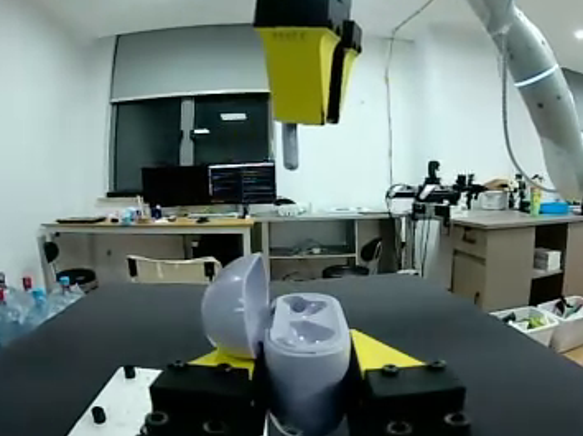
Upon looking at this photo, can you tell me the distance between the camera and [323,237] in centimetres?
283.6

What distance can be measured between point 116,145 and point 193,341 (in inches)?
120.51

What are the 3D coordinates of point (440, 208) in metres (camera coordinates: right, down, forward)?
(0.936, -0.056, 2.043)

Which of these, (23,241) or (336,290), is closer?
(336,290)

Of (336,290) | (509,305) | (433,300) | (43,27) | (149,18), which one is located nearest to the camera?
(433,300)

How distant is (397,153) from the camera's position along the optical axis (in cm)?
294.2

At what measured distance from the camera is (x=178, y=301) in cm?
57.2

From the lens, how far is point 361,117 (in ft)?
9.568

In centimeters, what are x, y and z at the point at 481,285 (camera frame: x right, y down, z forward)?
(100.6, 37.0, 162.6)

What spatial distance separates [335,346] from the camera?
93mm

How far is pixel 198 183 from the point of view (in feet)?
8.945

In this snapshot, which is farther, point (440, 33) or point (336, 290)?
point (440, 33)

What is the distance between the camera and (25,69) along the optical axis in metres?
1.828

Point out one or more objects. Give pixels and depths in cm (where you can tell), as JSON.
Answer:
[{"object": "open lavender earbud case", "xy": [307, 336], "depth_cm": 9.7}, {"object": "small grey earbud", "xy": [287, 143]}]

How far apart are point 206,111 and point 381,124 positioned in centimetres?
157.1

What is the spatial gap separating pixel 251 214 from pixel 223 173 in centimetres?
41.5

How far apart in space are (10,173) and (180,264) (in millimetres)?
1601

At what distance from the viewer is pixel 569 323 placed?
1.233 meters
